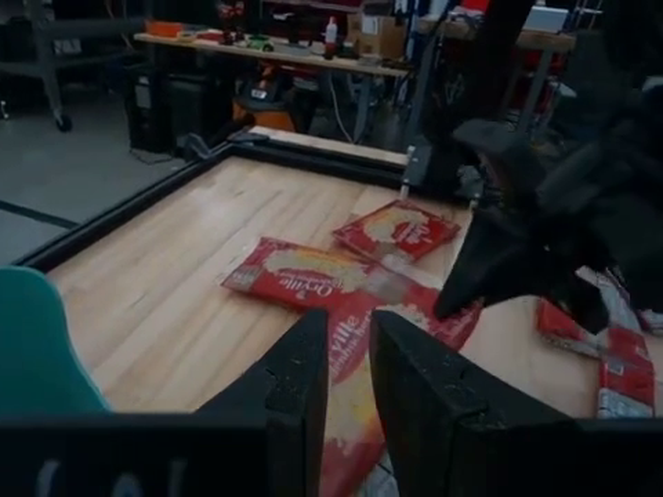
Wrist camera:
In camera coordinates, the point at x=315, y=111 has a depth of 3347 millimetres.
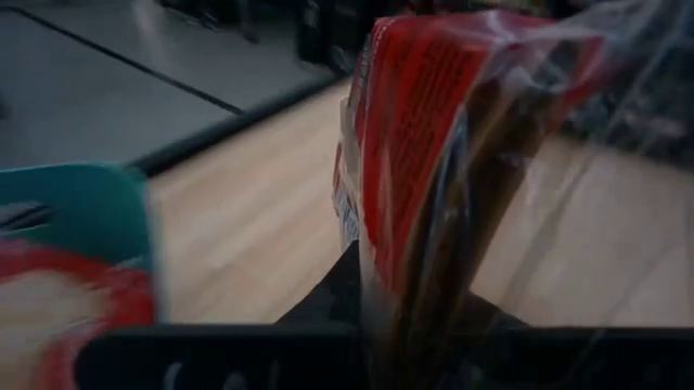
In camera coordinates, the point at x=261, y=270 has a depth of 275 millimetres.
